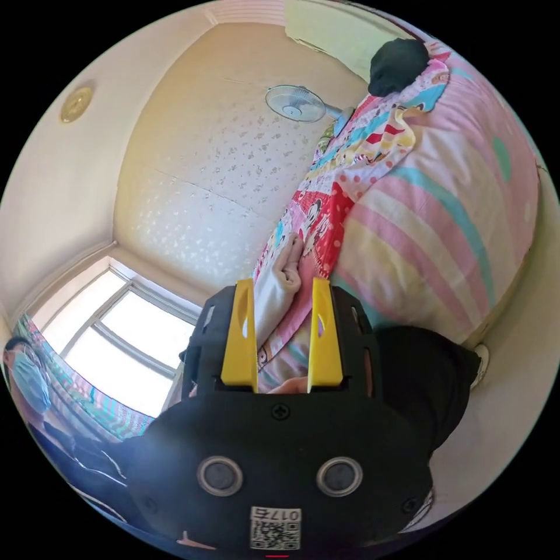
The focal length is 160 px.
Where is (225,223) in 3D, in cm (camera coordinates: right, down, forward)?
(-61.5, -71.9, 171.9)

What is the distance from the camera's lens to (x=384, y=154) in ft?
0.51

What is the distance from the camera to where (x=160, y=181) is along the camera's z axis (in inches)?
56.21

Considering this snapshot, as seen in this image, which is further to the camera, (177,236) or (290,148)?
(177,236)

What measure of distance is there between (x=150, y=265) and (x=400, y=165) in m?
2.77

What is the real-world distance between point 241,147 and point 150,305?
2213 millimetres

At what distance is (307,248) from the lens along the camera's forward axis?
30.4 cm

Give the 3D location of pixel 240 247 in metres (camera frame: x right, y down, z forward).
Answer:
(-0.462, -0.467, 1.867)

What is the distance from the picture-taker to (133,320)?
155.4 centimetres

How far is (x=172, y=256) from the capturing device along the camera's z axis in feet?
6.40

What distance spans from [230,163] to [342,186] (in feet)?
5.75

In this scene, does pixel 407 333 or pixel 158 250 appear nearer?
pixel 407 333

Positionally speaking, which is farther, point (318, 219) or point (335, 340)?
point (318, 219)

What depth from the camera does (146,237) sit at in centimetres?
179.7

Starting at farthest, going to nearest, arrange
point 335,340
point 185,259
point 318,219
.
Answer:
point 185,259 > point 318,219 > point 335,340

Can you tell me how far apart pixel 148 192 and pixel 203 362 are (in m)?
2.49

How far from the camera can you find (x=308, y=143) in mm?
1235

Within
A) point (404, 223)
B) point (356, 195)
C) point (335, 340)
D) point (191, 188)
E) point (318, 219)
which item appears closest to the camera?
point (335, 340)

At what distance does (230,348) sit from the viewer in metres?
0.07

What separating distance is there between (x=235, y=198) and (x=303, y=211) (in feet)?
3.87

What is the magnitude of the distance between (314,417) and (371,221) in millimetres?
180

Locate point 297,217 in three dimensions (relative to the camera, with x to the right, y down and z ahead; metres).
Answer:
(0.091, -0.361, 0.815)

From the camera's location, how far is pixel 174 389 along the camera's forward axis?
3.932ft
